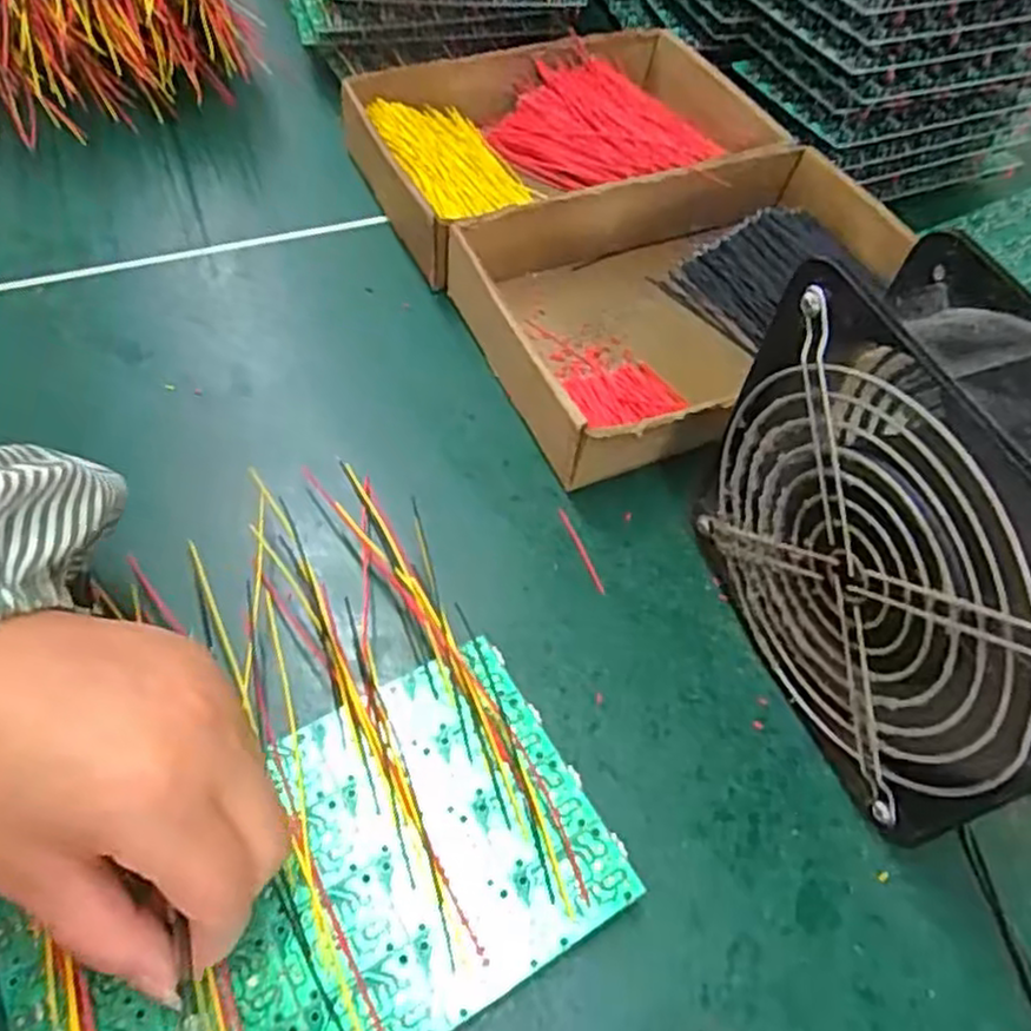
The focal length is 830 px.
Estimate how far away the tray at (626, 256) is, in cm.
46.4
